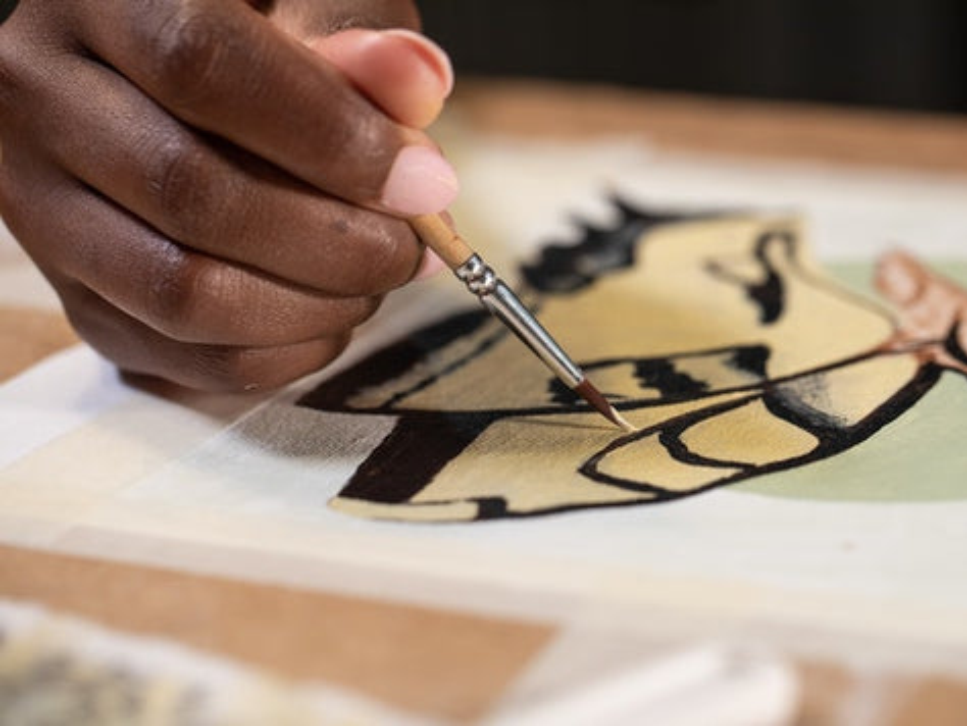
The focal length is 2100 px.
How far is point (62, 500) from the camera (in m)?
0.335
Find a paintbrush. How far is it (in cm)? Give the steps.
Position in the image: (509, 310)
Opposite edges: (419, 217), (625, 429)
Size in pixels = sqrt((625 - 419)^2 + (429 - 217)^2) = 296 px
Physical size: about 4.9 cm
Distance from the camera = focal length * physical size / size in pixels = 2100 * 4.9 / 296 = 34.8 cm
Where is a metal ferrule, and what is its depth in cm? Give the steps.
Position in the image: (517, 319)
Opposite edges: (466, 262), (578, 384)
Size in pixels = sqrt((578 - 466)^2 + (384 - 262)^2) = 166 px
Physical size: about 2.8 cm
Distance from the camera = focal length * physical size / size in pixels = 2100 * 2.8 / 166 = 35.4 cm
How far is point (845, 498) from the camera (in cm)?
32.6
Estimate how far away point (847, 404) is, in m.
0.362
